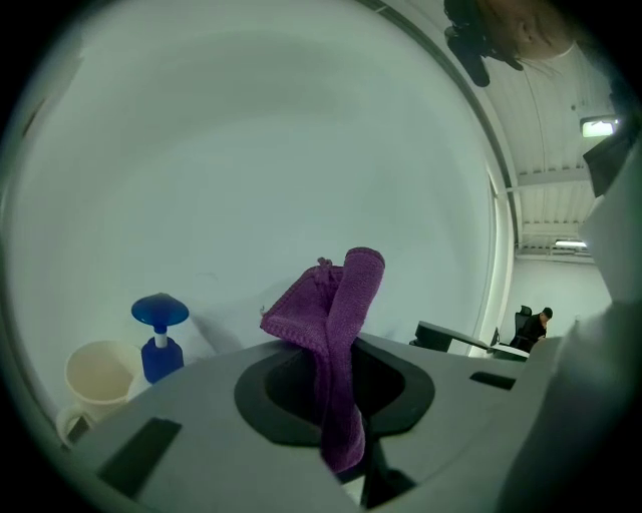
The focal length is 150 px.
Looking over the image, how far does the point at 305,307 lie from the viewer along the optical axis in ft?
0.32

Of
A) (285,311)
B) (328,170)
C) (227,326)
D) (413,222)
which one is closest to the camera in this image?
(285,311)

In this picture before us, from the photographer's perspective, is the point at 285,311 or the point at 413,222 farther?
the point at 413,222

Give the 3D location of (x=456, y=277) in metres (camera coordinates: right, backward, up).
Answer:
(0.335, -0.306, -0.050)

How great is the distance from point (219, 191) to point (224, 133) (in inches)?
2.42

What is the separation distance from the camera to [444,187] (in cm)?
26.7

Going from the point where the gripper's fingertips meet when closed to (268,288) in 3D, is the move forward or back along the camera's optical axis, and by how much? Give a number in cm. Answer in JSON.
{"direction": "forward", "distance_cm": 2.4}

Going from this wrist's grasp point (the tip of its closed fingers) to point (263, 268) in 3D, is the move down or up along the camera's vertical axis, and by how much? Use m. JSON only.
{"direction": "up", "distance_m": 0.044}

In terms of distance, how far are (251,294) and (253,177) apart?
10.6 centimetres

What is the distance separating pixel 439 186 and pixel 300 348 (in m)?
0.37

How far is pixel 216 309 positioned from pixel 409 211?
0.904 ft

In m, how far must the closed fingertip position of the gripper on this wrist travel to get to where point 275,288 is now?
0.06

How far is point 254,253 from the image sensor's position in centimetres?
12.7

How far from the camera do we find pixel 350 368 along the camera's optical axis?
84 millimetres

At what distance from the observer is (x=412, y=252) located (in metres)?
0.22

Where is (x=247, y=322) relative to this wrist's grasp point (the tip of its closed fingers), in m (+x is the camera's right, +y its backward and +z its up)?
(-0.078, -0.016, -0.007)

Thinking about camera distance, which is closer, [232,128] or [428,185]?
[232,128]

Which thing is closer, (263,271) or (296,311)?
(296,311)

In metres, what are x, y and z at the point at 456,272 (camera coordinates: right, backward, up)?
(0.332, -0.303, -0.037)

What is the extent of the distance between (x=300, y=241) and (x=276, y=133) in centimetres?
11.6

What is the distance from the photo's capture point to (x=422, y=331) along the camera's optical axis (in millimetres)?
158

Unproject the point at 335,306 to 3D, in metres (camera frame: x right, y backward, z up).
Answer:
(0.008, -0.093, -0.031)

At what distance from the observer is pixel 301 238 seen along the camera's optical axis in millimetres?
144

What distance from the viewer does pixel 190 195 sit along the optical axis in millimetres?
99

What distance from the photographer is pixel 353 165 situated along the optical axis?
0.17 metres

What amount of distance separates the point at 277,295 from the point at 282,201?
0.09 m

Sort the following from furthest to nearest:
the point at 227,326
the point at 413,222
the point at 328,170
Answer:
the point at 413,222
the point at 328,170
the point at 227,326
